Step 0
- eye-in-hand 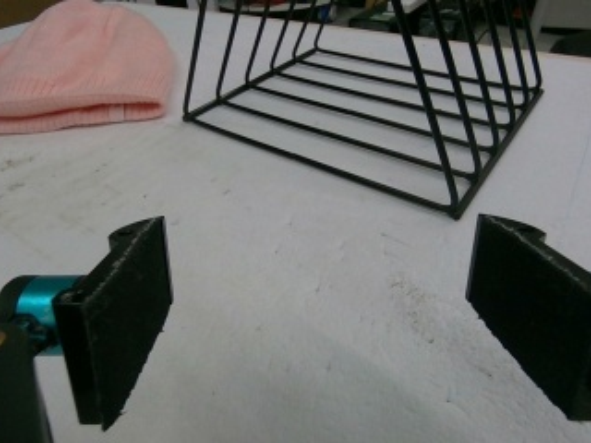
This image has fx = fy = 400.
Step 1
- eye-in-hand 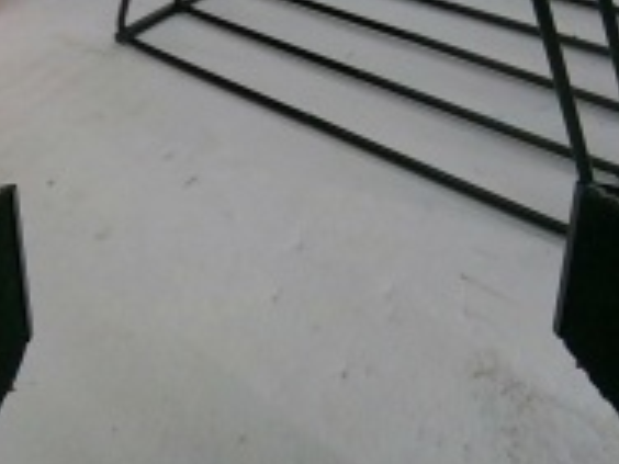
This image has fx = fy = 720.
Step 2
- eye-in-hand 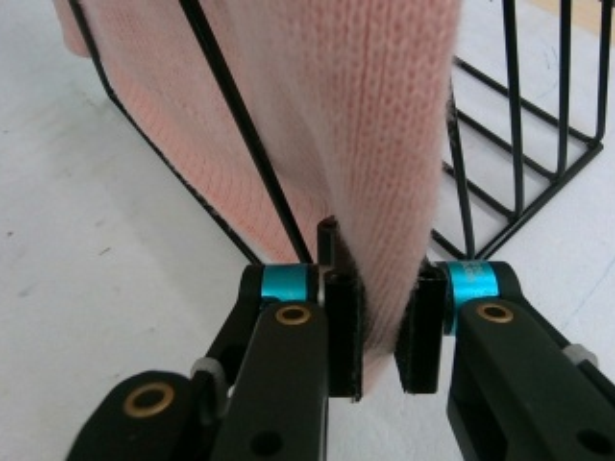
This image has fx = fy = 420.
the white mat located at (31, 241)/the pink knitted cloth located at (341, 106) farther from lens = The white mat.
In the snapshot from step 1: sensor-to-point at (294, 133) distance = 233 mm.
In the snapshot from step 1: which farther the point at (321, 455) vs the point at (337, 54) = The point at (337, 54).
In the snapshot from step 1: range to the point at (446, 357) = 173 mm.
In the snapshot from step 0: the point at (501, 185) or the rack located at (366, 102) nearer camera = The point at (501, 185).
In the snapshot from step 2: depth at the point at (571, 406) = 51 mm.
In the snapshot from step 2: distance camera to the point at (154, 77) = 166 mm.
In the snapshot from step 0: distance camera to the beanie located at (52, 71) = 302 mm.
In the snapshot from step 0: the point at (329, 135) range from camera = 248 mm.
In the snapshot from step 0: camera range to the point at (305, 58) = 355 mm.
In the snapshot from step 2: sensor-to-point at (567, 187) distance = 182 mm.
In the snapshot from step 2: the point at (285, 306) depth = 76 mm.
